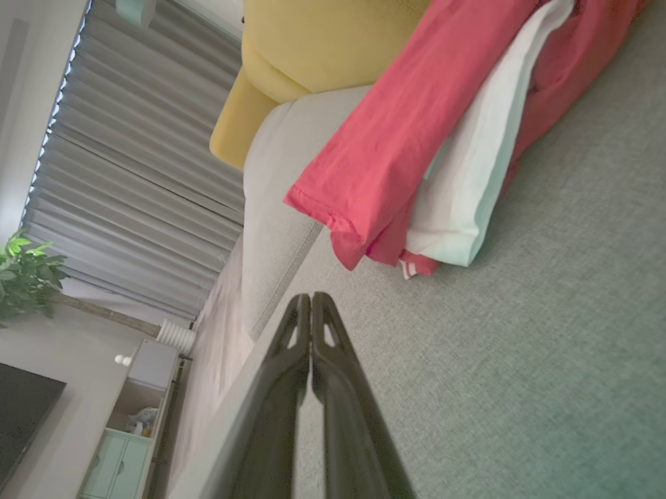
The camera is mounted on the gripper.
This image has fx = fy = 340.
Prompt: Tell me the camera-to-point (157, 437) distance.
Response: Looks like 2.1 m.

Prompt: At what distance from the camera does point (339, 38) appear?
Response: Roughly 0.7 m from the viewpoint.

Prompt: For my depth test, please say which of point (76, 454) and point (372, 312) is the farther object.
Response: point (76, 454)

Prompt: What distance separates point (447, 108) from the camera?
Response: I'd estimate 0.2 m.

